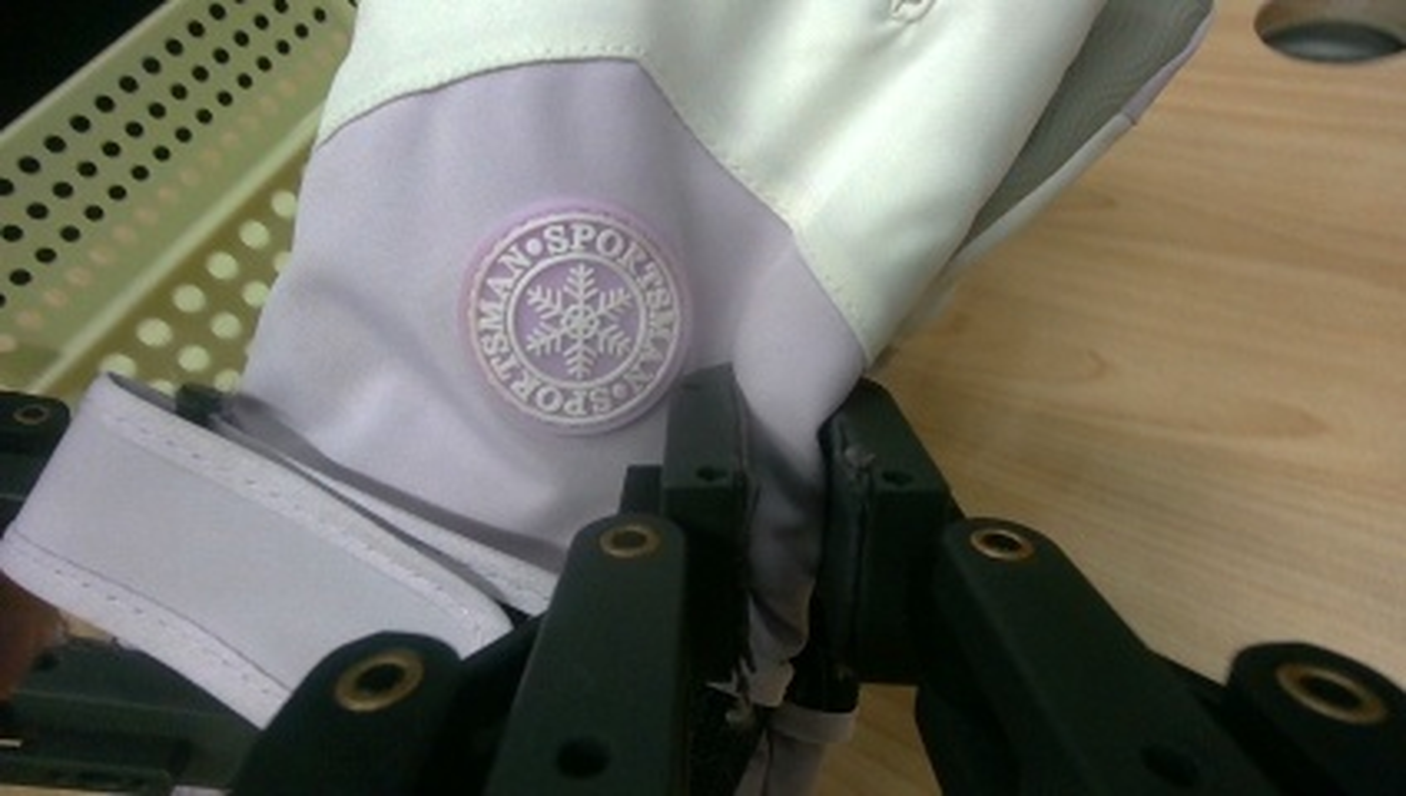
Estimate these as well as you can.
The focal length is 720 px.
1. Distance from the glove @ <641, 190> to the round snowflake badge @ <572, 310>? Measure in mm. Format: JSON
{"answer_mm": 17}
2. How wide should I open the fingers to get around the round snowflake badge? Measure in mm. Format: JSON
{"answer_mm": 27}
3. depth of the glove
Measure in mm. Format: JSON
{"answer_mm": 89}
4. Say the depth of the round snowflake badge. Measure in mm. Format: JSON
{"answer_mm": 90}
